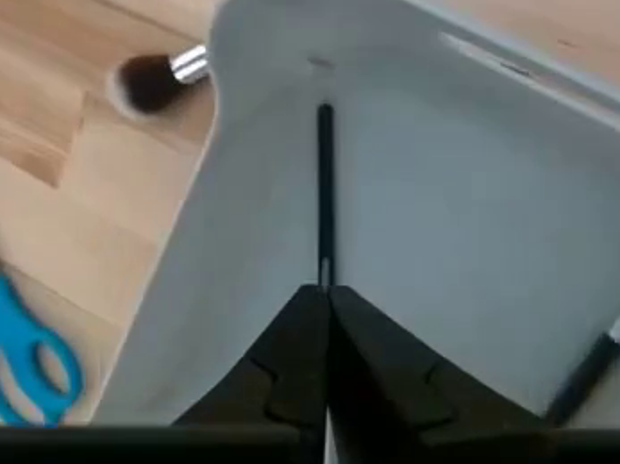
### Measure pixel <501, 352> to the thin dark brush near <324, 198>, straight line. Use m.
0.076 meters

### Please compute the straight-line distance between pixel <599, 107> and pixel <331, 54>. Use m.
0.080 meters

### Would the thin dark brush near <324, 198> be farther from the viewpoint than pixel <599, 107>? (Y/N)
Y

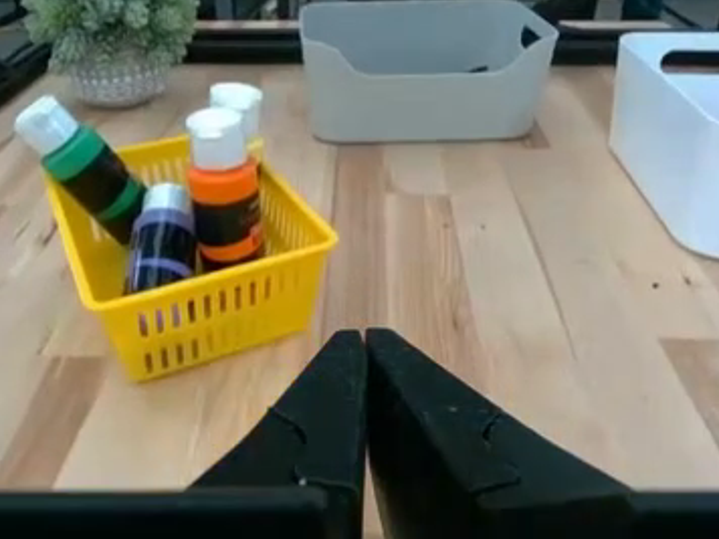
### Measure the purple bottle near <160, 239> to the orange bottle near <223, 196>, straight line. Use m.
0.040 meters

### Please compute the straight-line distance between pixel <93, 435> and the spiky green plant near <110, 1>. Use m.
0.372 meters

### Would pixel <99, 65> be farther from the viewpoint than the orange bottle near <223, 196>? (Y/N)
Y

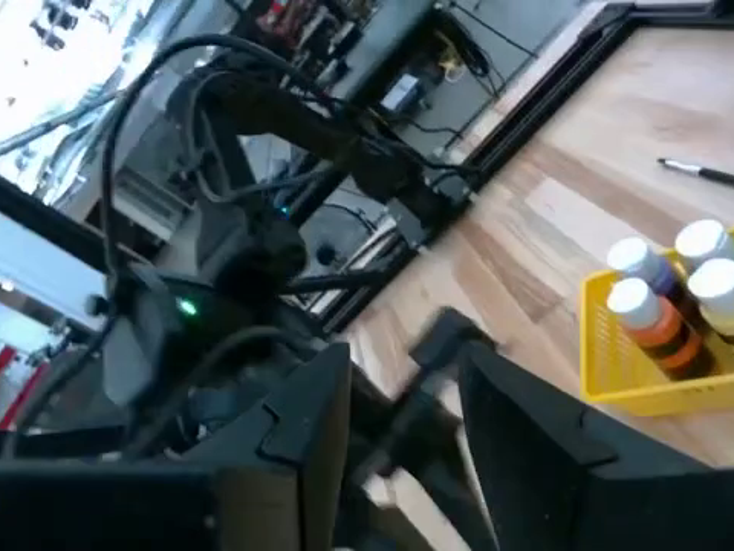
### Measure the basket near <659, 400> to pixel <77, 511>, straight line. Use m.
0.372 meters

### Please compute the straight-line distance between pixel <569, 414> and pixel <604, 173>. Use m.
0.557 meters

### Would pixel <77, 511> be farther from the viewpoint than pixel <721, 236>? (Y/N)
N

